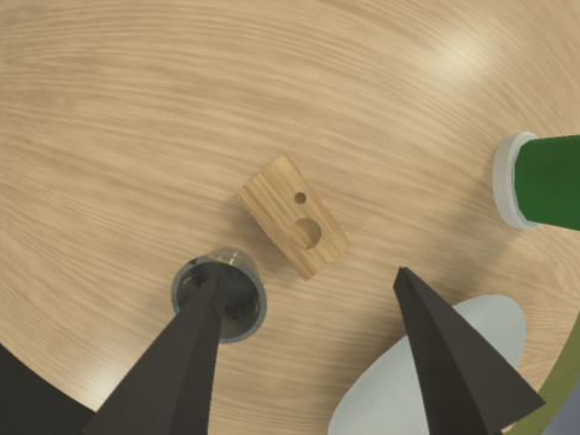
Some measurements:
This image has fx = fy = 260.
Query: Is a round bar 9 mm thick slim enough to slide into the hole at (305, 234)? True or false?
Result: true
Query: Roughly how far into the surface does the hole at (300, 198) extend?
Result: 5 mm
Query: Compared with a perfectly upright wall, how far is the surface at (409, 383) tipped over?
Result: 90°
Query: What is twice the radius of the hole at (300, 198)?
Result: 7 mm
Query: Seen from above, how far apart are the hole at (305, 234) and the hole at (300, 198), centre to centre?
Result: 21 mm
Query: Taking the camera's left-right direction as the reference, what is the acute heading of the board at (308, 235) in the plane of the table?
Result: 52°
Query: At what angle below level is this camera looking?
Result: 82°
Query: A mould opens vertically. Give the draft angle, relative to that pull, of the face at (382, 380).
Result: 69°
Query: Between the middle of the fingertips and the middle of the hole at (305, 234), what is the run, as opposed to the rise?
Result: 16 mm
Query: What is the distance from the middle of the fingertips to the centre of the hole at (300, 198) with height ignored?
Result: 37 mm
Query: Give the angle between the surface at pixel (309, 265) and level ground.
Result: 0°
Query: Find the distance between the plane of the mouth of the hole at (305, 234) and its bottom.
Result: 6 mm
